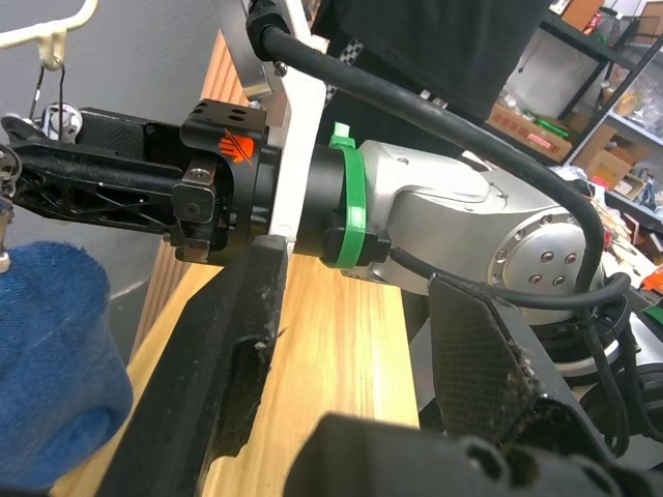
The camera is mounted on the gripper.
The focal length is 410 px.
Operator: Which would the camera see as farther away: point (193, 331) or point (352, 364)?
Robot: Point (352, 364)
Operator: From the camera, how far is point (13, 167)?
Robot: Around 114 mm
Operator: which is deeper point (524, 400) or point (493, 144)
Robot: Point (493, 144)
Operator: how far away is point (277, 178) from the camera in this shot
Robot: Around 135 mm
